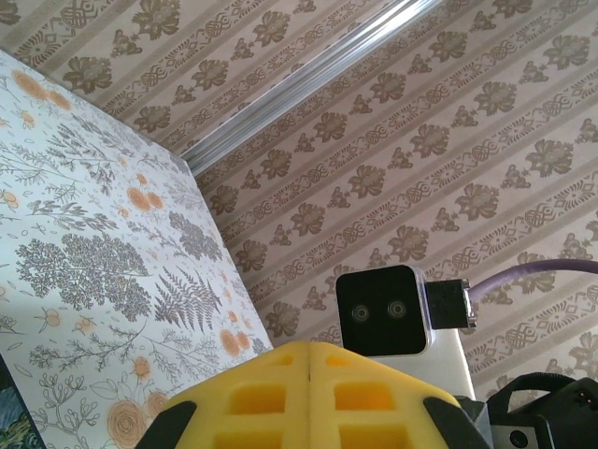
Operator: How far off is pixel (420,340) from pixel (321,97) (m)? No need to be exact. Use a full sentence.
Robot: distance from pixel (321,97) to pixel (420,340) is roughly 0.67 meters
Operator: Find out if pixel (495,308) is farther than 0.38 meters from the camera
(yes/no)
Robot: yes
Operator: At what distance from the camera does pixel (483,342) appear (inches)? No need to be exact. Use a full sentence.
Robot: From where the picture was taken, pixel (483,342) is about 23 inches away.
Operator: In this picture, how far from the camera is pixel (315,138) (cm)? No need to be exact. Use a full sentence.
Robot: Pixel (315,138) sits 74 centimeters from the camera.
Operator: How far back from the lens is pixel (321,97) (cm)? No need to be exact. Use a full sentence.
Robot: Relative to the camera, pixel (321,97) sits at a depth of 76 centimeters.
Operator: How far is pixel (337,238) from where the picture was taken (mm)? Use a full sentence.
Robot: Relative to the camera, pixel (337,238) sits at a depth of 683 millimeters.
